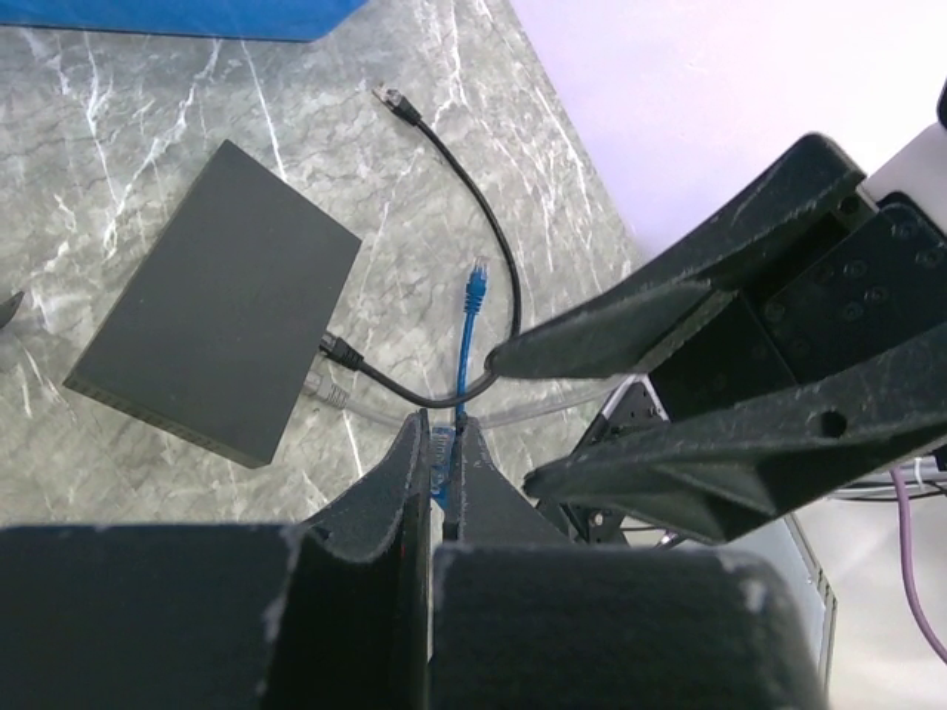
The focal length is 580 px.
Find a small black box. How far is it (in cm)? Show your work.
Location: (204, 348)
Endpoints: (144, 261), (308, 367)
Apparent size = sqrt((308 - 144)^2 + (367 - 261)^2) = 195 px
Physical size: about 9.8 cm
Distance = focal length * physical size / apparent size = 580 * 9.8 / 195 = 29.1 cm
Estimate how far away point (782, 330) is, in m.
0.184
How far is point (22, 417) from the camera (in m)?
0.253
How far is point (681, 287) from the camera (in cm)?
17.5
